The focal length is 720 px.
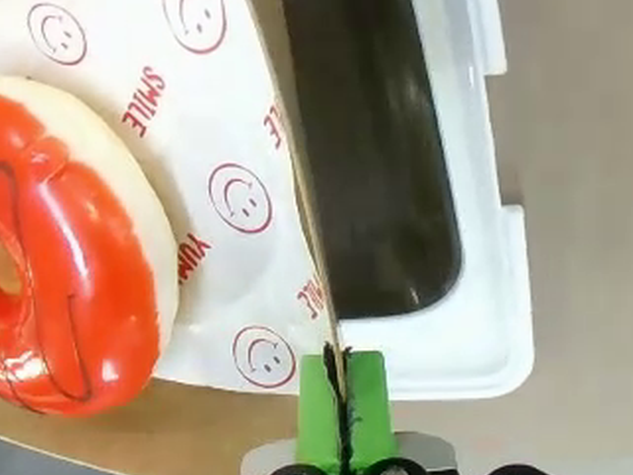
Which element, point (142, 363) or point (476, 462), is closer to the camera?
point (142, 363)

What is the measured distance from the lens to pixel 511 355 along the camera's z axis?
565 millimetres

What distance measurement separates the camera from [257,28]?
0.127 metres

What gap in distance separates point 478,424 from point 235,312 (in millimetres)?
521

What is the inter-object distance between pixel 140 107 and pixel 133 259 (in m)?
0.034

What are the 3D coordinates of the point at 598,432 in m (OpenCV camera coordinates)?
(0.265, 0.185, 0.620)

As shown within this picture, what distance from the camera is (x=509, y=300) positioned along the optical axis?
534mm

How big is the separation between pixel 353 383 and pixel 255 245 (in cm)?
4.1

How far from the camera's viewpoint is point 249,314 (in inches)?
6.82

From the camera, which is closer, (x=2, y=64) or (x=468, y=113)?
(x=2, y=64)

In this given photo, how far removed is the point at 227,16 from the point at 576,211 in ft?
1.375

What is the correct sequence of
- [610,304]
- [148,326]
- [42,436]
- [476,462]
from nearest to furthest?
[148,326], [42,436], [610,304], [476,462]

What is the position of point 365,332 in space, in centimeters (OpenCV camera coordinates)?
(4.1, 7.9, 59.2)

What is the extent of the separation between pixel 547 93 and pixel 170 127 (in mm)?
365

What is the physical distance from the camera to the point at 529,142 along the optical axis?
480mm

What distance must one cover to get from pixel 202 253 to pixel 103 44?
5.4 cm

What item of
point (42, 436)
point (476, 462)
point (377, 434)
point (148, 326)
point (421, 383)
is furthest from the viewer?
point (476, 462)

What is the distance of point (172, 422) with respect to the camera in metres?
0.189

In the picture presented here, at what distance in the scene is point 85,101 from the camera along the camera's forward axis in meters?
0.157

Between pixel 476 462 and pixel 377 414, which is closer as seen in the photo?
pixel 377 414

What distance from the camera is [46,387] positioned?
160 millimetres

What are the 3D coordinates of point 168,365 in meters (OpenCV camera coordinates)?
(-0.040, 0.036, 0.192)

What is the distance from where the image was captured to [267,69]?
0.130 metres
